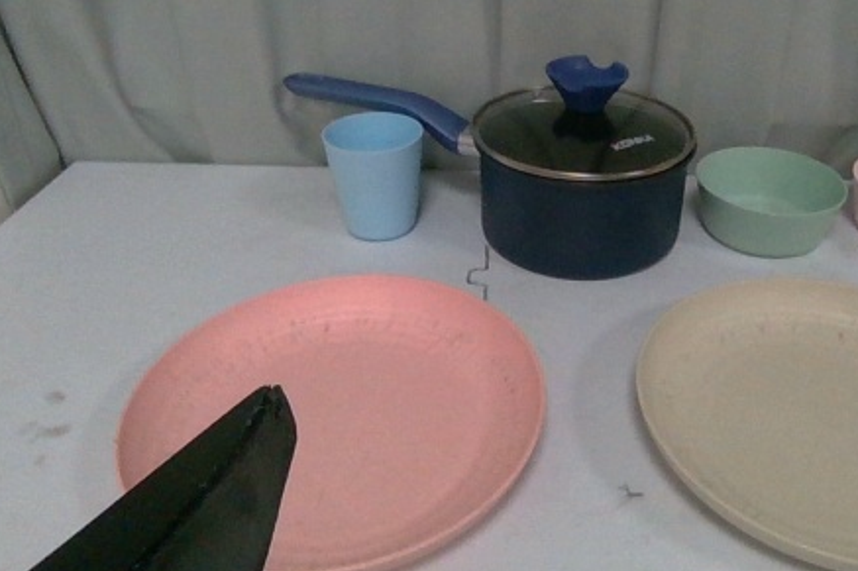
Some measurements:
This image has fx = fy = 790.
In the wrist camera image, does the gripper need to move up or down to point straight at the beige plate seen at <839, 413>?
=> Down
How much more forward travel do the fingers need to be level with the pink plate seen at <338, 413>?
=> Approx. 26.0 centimeters
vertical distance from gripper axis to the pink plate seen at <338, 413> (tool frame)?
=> 24.8 centimeters down
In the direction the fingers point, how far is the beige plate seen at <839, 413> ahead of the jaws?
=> Approx. 26.2 centimeters
